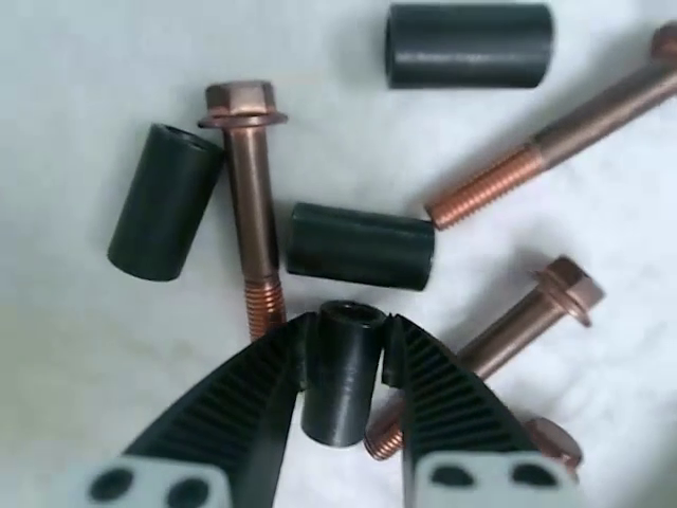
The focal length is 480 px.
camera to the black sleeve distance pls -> 114 mm
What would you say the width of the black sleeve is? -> 17 mm
